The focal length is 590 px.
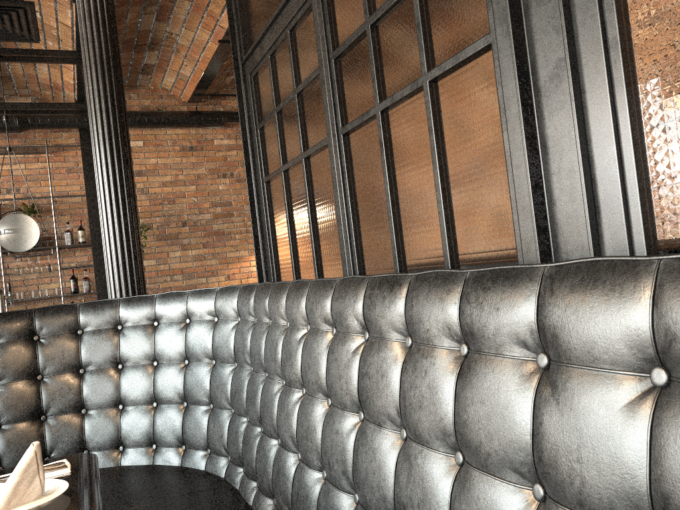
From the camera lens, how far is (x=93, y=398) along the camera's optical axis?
2.57 m

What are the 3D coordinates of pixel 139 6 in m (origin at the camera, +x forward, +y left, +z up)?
(5.12, 1.74, 2.16)

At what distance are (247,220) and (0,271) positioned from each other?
290 cm

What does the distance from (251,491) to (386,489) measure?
0.95m

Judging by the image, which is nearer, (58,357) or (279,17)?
(58,357)

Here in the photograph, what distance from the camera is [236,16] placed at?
3.42 m

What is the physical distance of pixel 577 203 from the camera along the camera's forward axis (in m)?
1.30

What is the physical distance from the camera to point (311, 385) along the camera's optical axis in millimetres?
1522

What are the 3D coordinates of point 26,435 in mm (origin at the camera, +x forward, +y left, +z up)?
(2480, 1319, -759)

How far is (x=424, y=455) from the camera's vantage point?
1.02 meters

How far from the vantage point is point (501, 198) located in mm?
1536

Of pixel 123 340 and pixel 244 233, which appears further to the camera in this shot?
pixel 244 233

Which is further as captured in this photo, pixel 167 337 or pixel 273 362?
pixel 167 337

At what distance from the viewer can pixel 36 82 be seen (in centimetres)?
661

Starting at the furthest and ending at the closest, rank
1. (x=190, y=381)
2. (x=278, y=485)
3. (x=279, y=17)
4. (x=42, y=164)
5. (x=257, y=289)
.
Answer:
1. (x=42, y=164)
2. (x=279, y=17)
3. (x=190, y=381)
4. (x=257, y=289)
5. (x=278, y=485)

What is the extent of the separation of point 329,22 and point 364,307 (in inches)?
58.4

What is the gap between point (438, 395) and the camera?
3.25ft

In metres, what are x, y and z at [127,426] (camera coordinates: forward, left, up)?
(2.53, 0.91, -0.74)

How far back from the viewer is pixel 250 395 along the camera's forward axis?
6.66ft

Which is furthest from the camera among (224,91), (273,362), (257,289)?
(224,91)

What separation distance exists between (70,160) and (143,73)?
4.70ft

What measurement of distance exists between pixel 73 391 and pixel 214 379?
705 mm

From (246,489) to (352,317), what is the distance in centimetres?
96
